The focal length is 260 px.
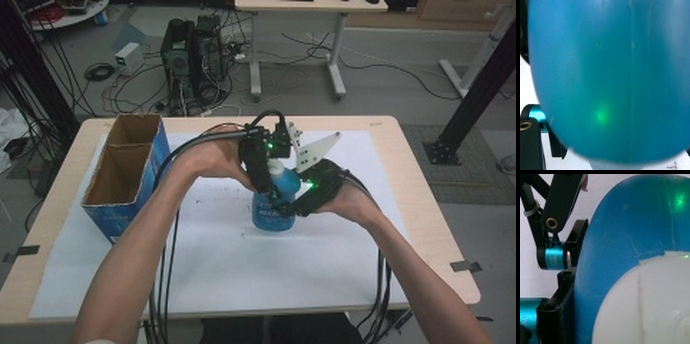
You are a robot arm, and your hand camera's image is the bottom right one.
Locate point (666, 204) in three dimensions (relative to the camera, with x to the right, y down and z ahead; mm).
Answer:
(21, -18, 85)

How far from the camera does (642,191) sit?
0.091 metres

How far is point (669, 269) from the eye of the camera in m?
0.063

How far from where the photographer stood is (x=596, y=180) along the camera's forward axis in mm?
290

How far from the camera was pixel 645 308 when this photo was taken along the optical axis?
56mm

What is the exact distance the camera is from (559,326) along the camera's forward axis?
0.081 meters

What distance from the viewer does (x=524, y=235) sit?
0.972ft

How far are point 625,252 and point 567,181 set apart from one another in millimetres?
83

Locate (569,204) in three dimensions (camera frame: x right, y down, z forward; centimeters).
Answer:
(-2.0, -3.1, 15.2)

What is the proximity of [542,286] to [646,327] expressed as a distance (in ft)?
0.814

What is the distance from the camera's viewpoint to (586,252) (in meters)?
0.091

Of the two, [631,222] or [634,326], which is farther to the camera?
[631,222]

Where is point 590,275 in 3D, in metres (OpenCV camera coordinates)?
(-0.004, 0.005, 0.084)

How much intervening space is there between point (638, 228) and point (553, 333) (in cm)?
4.3

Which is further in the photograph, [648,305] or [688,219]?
[688,219]

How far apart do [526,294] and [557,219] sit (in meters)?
0.159

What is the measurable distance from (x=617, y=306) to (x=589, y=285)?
0.077 ft

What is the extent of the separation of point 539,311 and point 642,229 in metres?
0.041

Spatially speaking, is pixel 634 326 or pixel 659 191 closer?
pixel 634 326

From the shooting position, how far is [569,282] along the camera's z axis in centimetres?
10.1

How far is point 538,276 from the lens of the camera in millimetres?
290
